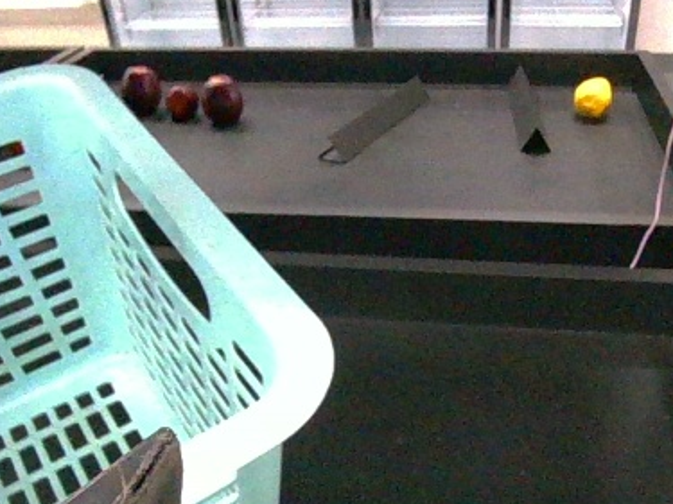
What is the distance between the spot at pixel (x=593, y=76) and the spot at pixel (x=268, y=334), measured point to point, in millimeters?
1379 millimeters
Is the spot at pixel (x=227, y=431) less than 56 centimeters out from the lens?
yes
